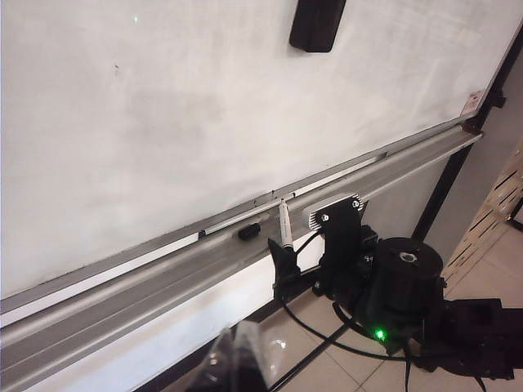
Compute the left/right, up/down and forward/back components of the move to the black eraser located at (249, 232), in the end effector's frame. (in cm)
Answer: Left: 2.2 centimetres / down: 22.4 centimetres / forward: 37.7 centimetres.
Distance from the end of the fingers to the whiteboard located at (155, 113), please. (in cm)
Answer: Around 29.7 centimetres.
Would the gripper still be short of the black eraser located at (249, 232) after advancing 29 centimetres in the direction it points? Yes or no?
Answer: Yes.
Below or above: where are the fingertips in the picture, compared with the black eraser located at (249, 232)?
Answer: Below.
